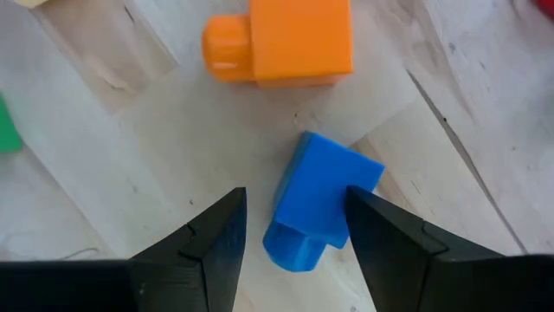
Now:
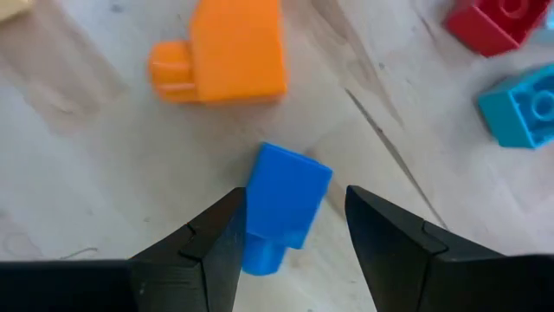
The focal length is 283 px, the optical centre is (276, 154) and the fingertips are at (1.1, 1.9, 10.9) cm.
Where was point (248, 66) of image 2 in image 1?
[309, 41]
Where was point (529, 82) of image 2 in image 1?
out of view
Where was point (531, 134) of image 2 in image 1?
out of view
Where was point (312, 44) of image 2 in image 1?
[375, 21]
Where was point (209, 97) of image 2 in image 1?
[264, 76]
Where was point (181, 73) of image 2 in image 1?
[236, 49]
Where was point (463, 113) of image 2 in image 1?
[548, 104]
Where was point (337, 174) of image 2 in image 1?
[392, 167]
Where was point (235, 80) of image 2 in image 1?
[295, 57]
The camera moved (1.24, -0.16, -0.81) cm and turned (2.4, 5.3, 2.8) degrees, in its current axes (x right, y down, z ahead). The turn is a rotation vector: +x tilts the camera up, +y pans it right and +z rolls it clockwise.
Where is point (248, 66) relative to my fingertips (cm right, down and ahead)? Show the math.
Match in image 1: (309, 41)
Lens distortion: small
With the camera's turn undone = (309, 41) rotated by (-2.4, -5.3, -2.8) degrees = (277, 54)
Shift in x = 277 − 248 = 29 px
Pixels from centre = 277 − 276 = 1 px
Depth = (focal length × move right − pixels from centre × move ahead) / shift = (283 × 1.24 − 1 × (-0.81)) / 29 = (350.92 − (-0.81)) / 29 = 351.73 / 29 = 12.1 cm
Right of the camera = (x − centre x) × depth / focal length = (248 − 276) × 12.1 / 283 = -1.2 cm
Down from the camera = (y − centre y) × depth / focal length = (66 − 154) × 12.1 / 283 = -3.8 cm
From the fingertips = (right, down, depth) − fingertips = (-1.2, -3.8, 12.1) − (1.1, 1.9, 10.9) = (-2.3, -5.7, 1.2) cm
Between the fingers? no
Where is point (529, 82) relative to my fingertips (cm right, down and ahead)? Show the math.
Match in image 1: out of view, so can't triangulate
Estimated depth ≈ 13.2 cm
Right of the camera ≈ 12.0 cm
Down from the camera ≈ -3.4 cm
From the fingertips = (right, down, depth) − fingertips = (12.0, -3.4, 13.2) − (1.1, 1.9, 10.9) = (10.9, -5.3, 2.3) cm
Between the fingers? no
